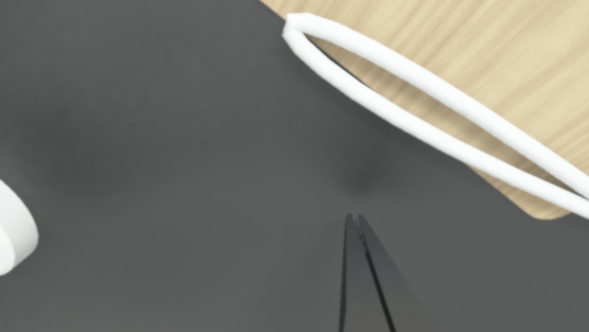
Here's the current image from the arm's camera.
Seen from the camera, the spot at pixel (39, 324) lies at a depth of 28 cm.
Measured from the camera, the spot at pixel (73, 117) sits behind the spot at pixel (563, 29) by 5 cm.
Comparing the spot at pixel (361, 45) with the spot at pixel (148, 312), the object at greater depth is the spot at pixel (148, 312).
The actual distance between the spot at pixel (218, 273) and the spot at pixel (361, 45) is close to 16 cm.
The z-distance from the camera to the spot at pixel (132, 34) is 13 cm.
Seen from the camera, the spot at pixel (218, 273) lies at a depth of 20 cm.
